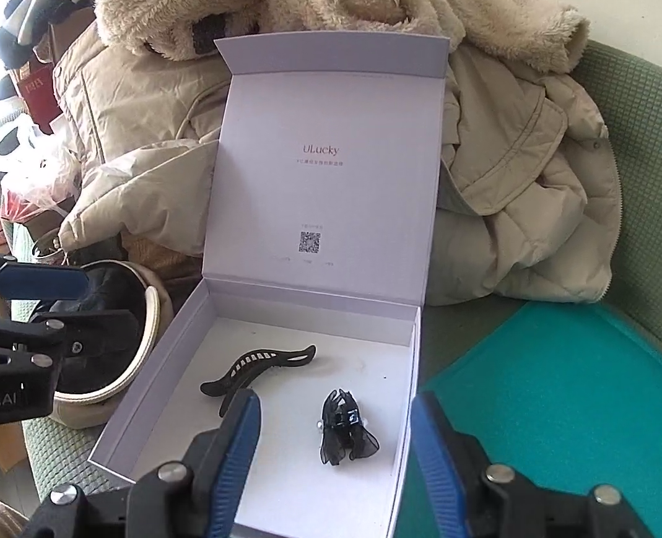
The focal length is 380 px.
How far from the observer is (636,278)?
40.1cm

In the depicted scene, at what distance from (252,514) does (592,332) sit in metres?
0.42

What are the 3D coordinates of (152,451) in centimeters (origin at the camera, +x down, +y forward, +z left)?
(15.5, 27.4, 15.6)

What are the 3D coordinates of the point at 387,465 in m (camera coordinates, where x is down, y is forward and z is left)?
(0.156, 0.272, -0.045)

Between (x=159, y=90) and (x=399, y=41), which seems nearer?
(x=399, y=41)

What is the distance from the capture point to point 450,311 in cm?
41.6

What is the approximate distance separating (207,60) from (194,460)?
0.44 m

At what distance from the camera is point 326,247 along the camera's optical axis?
1.172 ft

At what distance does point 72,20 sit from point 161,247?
428 mm

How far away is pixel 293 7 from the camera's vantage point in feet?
1.05

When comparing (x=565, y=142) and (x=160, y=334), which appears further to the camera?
(x=565, y=142)

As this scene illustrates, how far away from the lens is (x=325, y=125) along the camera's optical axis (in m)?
0.36

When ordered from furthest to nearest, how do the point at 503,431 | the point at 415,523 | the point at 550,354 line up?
the point at 550,354, the point at 503,431, the point at 415,523

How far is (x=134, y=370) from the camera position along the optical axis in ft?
0.84

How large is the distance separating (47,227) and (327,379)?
42.0 cm

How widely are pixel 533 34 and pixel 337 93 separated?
0.25 m

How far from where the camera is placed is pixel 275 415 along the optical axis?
312 millimetres

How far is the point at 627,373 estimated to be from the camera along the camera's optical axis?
1.073 feet

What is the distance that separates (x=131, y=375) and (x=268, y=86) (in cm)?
30.8

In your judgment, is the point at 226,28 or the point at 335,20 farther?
the point at 226,28

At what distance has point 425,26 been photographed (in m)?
0.30

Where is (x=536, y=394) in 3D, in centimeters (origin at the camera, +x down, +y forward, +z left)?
(12.1, 32.1, -20.4)

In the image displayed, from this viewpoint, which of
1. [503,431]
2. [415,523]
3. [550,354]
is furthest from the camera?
[550,354]
